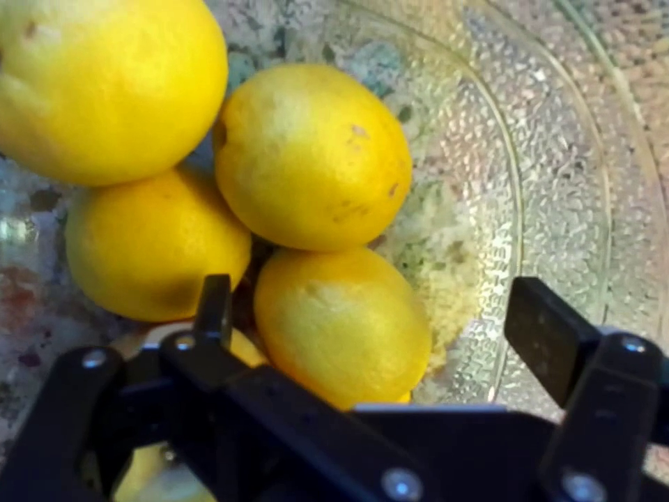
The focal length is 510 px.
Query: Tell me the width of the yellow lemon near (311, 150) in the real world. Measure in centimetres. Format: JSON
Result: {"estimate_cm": 6.0}
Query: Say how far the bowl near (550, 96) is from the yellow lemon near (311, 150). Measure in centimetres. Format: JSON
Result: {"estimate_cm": 8.2}
